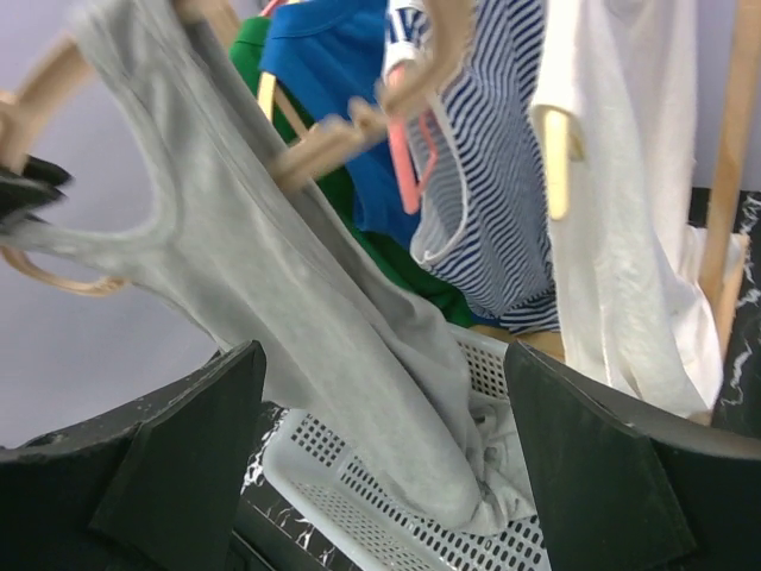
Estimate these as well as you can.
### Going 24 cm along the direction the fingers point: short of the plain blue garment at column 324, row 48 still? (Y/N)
Y

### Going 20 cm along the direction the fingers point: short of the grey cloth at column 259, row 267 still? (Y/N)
N

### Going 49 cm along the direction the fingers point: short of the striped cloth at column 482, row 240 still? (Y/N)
N

